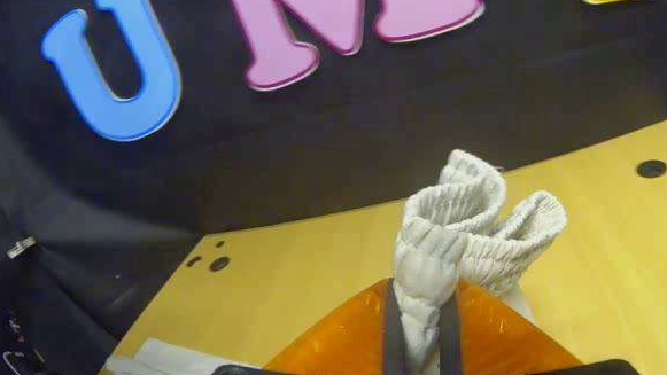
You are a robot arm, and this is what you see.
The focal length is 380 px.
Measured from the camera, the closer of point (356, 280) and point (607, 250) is point (607, 250).
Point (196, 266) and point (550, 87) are 0.828 metres apart.
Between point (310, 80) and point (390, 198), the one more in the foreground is point (310, 80).
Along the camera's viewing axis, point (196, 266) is 0.800 metres out.
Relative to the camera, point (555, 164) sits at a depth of 0.560 metres.
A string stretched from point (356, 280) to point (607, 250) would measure 0.369 metres.
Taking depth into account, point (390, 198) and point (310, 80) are 0.295 metres apart.
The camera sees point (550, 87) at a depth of 0.485 metres.
